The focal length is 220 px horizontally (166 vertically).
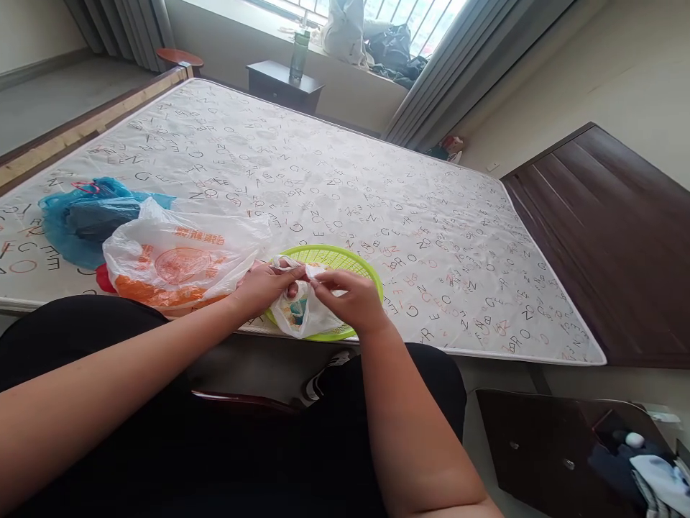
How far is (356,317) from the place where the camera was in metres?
0.306

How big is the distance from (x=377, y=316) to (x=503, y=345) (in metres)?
0.777

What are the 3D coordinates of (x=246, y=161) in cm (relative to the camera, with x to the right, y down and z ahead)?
(-40.0, -52.1, 86.8)

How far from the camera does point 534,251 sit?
1314 millimetres

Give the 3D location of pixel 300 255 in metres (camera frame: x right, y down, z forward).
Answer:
(-0.103, -0.010, 0.492)

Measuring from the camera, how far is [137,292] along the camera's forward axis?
42.6 cm

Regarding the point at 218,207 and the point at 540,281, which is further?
the point at 540,281

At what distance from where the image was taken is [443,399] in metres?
0.397

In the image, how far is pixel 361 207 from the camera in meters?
0.965

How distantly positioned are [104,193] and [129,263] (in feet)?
0.872

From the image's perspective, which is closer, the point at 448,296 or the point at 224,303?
the point at 224,303

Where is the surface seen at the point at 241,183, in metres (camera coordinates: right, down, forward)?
(-0.383, -0.368, 0.790)

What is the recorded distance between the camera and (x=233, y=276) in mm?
493

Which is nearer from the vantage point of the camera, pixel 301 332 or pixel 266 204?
pixel 301 332

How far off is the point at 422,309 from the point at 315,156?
997mm

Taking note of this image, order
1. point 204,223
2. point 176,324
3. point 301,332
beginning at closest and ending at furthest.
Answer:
1. point 176,324
2. point 301,332
3. point 204,223

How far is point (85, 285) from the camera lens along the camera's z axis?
467mm

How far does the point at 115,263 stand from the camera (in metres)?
0.416

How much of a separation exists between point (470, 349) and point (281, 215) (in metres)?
0.869

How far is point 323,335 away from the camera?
37.6 centimetres

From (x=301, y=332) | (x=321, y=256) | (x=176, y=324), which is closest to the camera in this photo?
(x=176, y=324)

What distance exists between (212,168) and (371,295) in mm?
861

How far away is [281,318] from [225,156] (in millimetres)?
900
